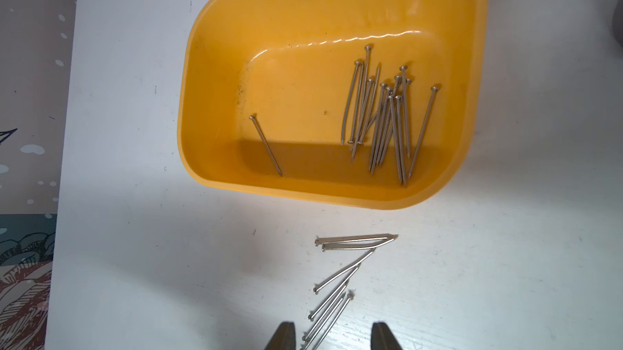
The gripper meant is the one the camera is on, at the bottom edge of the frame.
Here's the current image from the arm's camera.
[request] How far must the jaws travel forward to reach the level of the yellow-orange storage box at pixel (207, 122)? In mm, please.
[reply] 182 mm
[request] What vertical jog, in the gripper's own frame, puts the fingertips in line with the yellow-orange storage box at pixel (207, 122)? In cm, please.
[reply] up 5.0 cm
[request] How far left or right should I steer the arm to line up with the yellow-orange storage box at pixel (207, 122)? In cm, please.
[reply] left 12.8 cm
